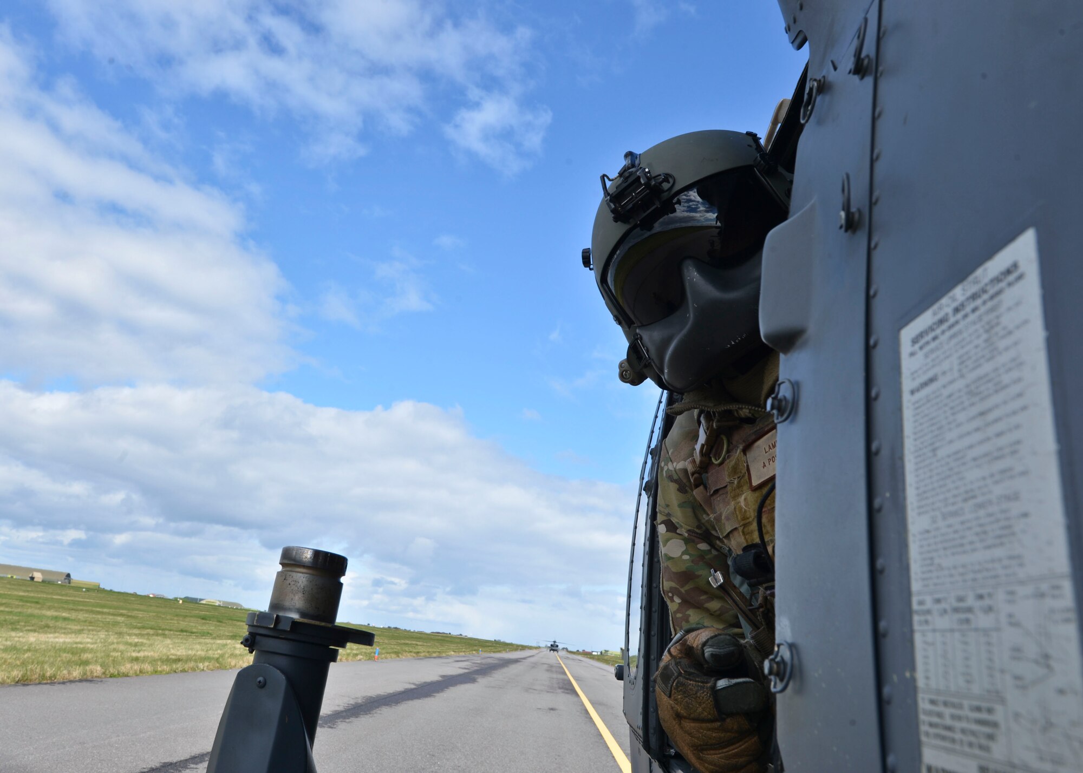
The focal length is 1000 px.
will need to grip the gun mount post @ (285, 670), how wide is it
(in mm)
~85mm
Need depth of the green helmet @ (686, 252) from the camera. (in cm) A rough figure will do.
~113cm
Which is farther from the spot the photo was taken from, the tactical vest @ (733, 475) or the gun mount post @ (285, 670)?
The tactical vest
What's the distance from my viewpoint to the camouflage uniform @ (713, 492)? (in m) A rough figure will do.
~1.17m
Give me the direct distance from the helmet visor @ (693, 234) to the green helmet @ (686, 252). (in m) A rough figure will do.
~0.02m
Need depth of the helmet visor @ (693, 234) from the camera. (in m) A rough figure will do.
~1.12m
